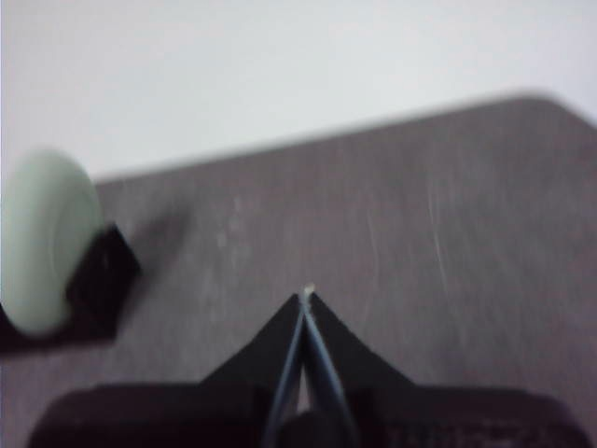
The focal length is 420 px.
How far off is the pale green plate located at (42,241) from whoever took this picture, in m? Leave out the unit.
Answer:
0.363
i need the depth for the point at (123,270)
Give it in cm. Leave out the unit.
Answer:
49.8
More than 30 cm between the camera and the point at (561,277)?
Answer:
Yes
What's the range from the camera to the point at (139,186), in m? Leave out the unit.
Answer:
0.743
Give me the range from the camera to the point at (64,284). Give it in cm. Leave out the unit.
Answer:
39.5
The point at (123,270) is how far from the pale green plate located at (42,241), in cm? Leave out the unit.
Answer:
14.1
